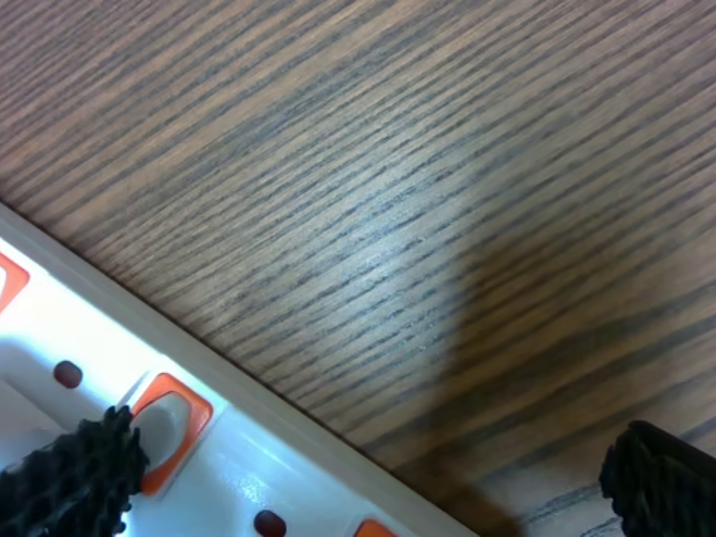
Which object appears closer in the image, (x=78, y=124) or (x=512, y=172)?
(x=512, y=172)

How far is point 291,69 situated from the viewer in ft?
0.410

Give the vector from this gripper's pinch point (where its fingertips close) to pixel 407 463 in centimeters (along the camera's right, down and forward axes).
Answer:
(0.7, 1.3, 2.3)

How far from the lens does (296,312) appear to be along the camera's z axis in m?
0.124

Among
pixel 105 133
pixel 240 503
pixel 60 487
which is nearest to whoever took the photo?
pixel 60 487

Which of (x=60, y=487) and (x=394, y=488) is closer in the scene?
(x=60, y=487)

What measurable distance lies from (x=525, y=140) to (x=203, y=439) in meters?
0.099

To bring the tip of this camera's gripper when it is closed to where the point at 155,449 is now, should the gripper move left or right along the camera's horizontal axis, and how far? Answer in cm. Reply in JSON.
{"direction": "left", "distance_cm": 4.8}

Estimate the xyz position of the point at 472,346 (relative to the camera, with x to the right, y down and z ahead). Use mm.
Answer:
(28, 19, 115)

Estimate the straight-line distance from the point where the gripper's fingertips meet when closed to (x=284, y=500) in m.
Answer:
0.025

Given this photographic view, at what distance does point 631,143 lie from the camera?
10.8cm

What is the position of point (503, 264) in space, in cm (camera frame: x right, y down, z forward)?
(3.5, -0.1, 11.4)

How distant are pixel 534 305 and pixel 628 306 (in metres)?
0.021

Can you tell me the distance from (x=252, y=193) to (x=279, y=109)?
0.074 ft

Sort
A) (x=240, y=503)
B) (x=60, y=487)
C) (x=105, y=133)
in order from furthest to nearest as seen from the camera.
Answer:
(x=105, y=133) → (x=240, y=503) → (x=60, y=487)

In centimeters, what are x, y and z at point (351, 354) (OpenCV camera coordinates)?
(-0.1, 2.1, 12.1)

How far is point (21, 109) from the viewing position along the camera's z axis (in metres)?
0.142

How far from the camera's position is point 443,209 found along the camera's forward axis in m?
0.117

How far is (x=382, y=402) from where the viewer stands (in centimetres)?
12.0

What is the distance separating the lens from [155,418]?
10.6cm

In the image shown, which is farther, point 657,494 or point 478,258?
point 478,258

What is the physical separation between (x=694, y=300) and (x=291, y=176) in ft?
0.328

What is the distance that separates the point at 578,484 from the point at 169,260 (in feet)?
0.382

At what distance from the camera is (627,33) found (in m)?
0.108

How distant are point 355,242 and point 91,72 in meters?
0.089

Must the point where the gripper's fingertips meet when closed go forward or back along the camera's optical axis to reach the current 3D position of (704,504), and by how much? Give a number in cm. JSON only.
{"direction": "back", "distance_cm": 2.6}

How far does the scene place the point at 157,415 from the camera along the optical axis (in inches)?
4.19
